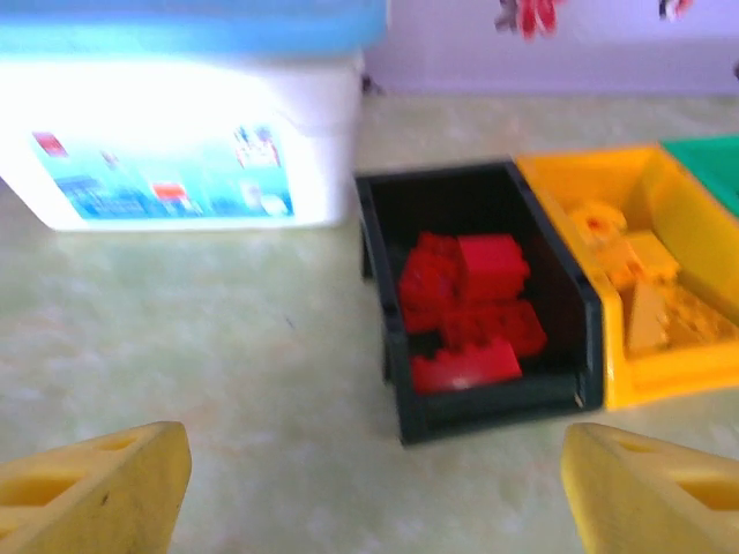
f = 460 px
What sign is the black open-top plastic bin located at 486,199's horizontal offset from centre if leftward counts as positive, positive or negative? negative
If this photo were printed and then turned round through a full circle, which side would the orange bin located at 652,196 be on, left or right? right
